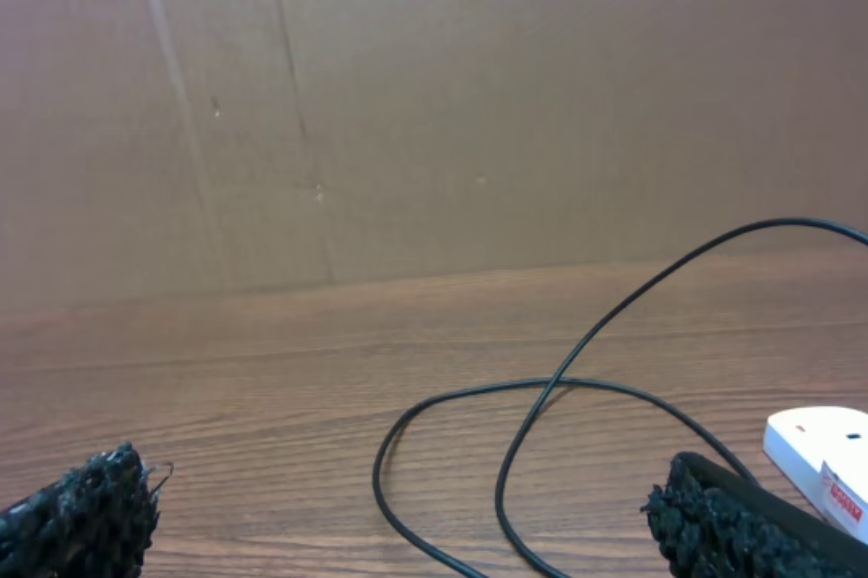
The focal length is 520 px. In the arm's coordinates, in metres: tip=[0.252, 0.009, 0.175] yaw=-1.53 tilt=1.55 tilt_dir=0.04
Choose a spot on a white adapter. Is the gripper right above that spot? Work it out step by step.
White adapter: pixel (857, 466)
Spot straight below the gripper: below the image
Error right in the image ≈ 0.196 m
Error up in the image ≈ 0.116 m
Image right, in the arm's axes = (cos(yaw), sin(yaw)) = (cos(-1.53), sin(-1.53)) = (0.041, -0.999)
Image up, in the arm's axes = (-sin(yaw), cos(yaw)) = (0.999, 0.041)
Move = error right × image right + error up × image up = 0.196 × (0.041, -0.999) + 0.116 × (0.999, 0.041) = (0.124, -0.191) m
Target = tip + move = (0.252, 0.009) + (0.124, -0.191) = (0.376, -0.182) m
Length of the move = √(0.124² + (-0.191)²) = 0.228 m
Lined up (within 0.02 m)? 0.228 ≥ 0.02, so no
